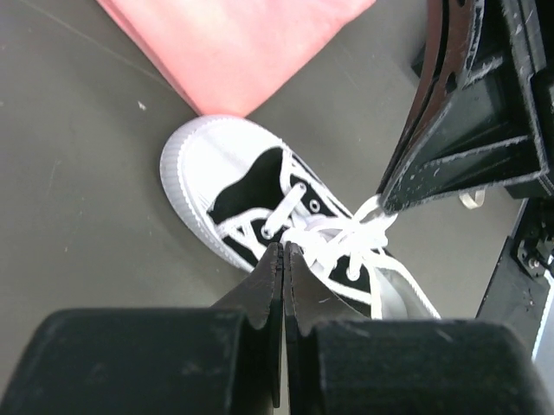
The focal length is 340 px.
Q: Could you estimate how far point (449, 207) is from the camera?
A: ~15.6 inches.
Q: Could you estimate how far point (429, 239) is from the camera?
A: ~14.6 inches.
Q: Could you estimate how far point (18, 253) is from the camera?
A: ~7.5 inches.
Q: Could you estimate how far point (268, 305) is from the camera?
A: ~3.2 inches.
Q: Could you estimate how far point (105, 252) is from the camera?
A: ~8.4 inches.
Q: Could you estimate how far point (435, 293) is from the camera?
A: ~14.4 inches.
